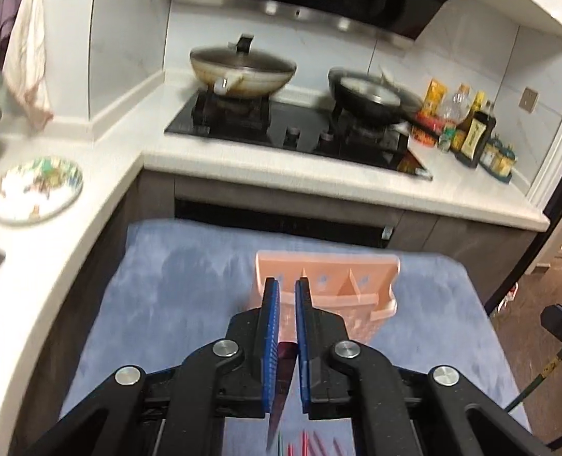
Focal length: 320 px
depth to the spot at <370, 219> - 820 millimetres.
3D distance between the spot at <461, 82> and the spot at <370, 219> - 858 millimetres.
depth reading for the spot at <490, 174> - 1061 millimetres.
